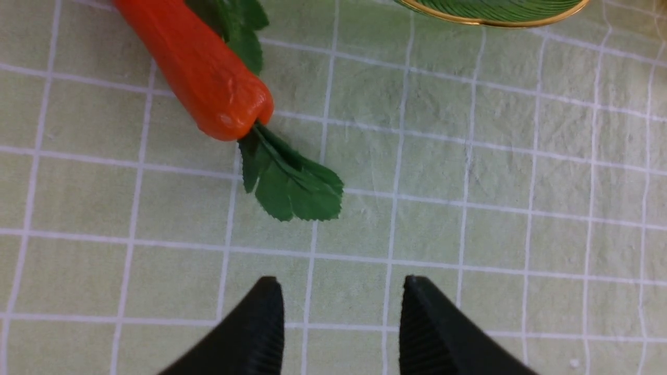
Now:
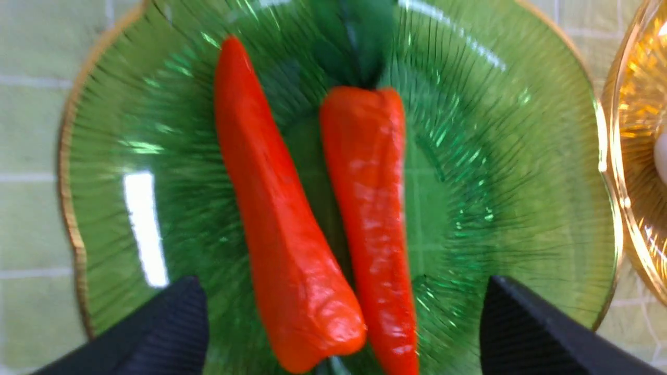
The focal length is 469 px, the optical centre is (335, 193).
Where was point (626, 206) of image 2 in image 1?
out of view
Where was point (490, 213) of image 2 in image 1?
out of view
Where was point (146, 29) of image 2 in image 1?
out of view
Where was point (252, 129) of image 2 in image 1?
out of view
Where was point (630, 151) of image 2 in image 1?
out of view
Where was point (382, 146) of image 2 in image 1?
out of view
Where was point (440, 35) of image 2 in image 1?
out of view
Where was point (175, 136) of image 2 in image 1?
out of view
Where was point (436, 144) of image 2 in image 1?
out of view
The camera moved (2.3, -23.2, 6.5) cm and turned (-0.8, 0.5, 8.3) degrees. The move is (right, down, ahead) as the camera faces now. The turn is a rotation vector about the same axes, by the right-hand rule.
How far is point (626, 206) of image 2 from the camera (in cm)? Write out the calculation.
In image 1: out of view, so can't triangulate
Depth ≈ 23.7 cm
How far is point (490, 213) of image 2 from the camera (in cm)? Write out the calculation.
In image 1: out of view, so can't triangulate
Depth ≈ 25.6 cm
